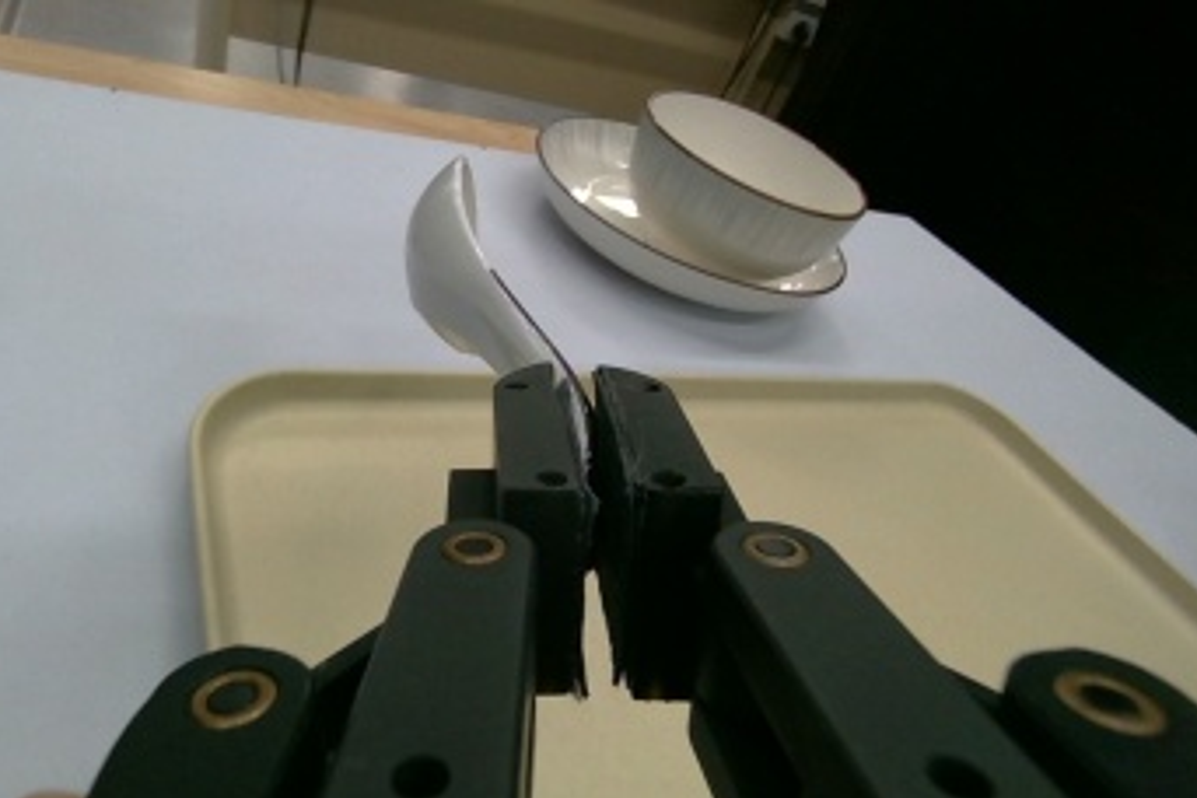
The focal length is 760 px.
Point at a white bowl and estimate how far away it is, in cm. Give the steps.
Location: (750, 194)
Opposite edges: (634, 142), (846, 233)
Apparent size = √((846 − 634)² + (233 − 142)²) = 231 px
True size ≈ 10.6 cm
Depth = focal length × true size ÷ apparent size = 760 × 10.6 ÷ 231 = 34.9 cm
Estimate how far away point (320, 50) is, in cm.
147.8
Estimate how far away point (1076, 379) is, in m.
0.480
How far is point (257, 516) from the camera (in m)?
0.204
